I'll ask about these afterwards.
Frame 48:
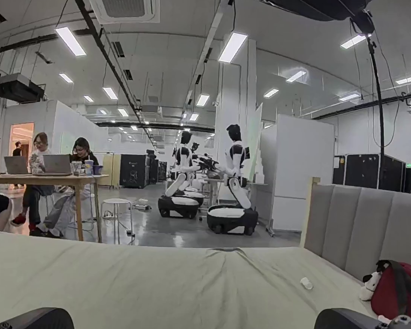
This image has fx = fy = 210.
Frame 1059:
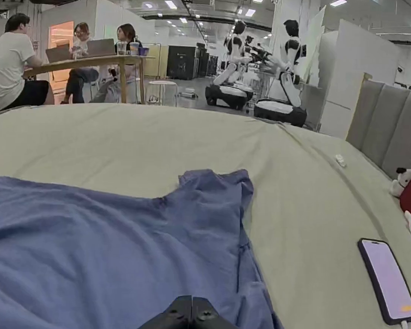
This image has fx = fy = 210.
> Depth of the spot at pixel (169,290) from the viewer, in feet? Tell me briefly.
0.6 ft, roughly.
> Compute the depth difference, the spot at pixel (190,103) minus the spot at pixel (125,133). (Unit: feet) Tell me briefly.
Just about 9.8 ft.
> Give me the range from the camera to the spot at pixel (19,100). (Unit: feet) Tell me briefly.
Roughly 4.1 ft.
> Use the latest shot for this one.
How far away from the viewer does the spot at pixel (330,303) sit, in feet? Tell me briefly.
The camera is 0.6 ft from the spot at pixel (330,303).
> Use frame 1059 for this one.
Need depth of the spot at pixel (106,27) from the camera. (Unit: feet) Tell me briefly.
Around 18.7 ft.
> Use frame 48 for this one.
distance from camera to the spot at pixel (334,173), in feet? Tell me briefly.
About 13.6 ft.
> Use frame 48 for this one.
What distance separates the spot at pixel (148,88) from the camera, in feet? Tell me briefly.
The depth is 28.2 ft.
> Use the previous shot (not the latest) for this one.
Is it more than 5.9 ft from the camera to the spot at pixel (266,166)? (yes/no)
yes
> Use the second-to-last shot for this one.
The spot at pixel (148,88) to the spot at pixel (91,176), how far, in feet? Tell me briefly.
About 25.3 ft.
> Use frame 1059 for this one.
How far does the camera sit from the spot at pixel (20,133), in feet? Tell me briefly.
I'd estimate 1.9 ft.
